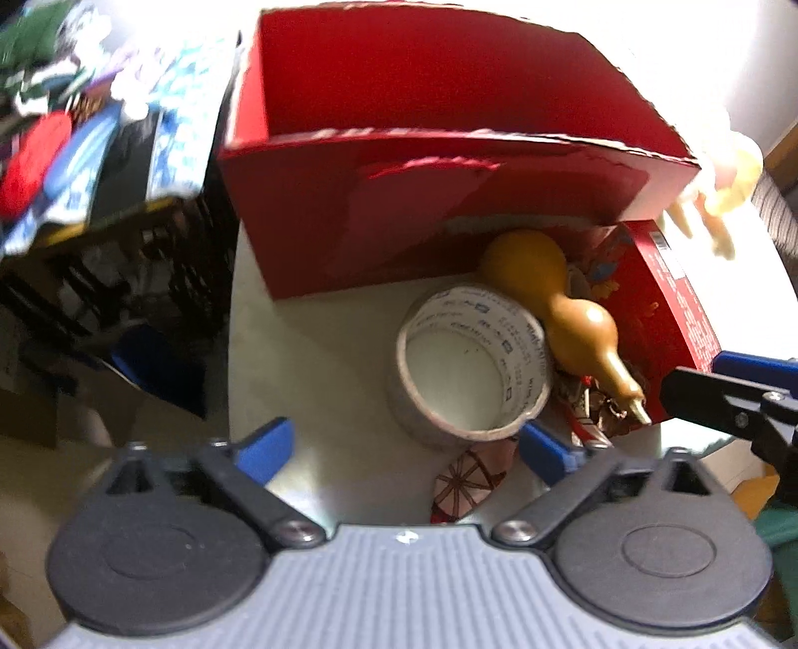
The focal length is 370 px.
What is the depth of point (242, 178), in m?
0.136
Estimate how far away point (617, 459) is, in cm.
8.7
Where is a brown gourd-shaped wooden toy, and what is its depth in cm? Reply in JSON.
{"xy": [524, 264], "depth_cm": 20.6}
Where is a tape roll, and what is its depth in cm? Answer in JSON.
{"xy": [497, 327], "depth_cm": 22.4}
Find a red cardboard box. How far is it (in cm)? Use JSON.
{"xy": [392, 136], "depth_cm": 13.7}
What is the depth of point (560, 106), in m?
0.315
